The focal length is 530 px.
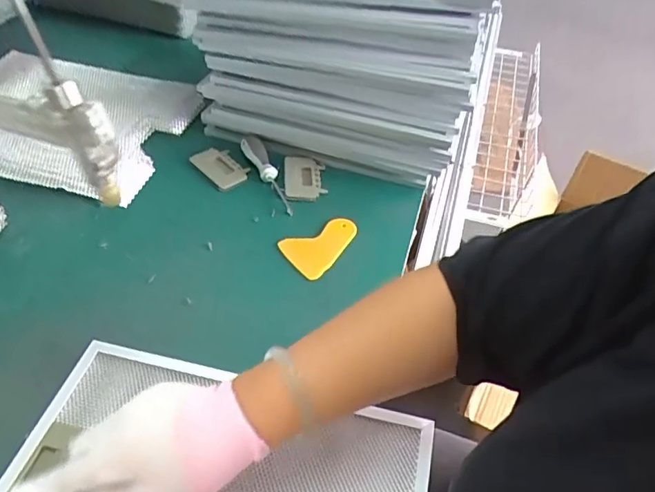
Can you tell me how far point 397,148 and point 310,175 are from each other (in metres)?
0.122

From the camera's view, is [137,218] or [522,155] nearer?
[137,218]

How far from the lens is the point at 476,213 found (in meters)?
1.004

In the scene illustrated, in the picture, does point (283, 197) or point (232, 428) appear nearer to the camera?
point (232, 428)

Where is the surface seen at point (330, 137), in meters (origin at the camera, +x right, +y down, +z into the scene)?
(0.005, -0.146, 0.722)

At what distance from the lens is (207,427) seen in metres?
0.365

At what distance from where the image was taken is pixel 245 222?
0.674 metres

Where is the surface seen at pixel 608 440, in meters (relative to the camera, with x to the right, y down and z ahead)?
(0.129, 0.090, 0.245)

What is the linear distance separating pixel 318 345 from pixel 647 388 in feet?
0.744

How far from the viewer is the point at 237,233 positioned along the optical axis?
0.666 m

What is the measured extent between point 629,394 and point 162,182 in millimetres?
578

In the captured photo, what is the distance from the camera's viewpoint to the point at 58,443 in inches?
17.92

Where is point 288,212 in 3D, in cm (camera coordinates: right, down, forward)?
(-5.0, -4.4, 69.6)

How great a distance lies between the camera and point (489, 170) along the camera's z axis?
3.453 feet

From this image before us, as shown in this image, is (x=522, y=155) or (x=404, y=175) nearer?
(x=404, y=175)

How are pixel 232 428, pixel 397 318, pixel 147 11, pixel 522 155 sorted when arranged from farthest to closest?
pixel 522 155
pixel 147 11
pixel 397 318
pixel 232 428

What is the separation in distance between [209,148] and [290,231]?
18.7cm

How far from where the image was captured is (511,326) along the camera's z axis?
35.3cm

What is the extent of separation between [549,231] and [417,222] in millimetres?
346

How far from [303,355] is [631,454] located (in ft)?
0.748

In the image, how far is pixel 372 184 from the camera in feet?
2.419

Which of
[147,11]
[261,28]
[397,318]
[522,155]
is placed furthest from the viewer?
[522,155]

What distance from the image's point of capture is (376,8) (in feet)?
1.905
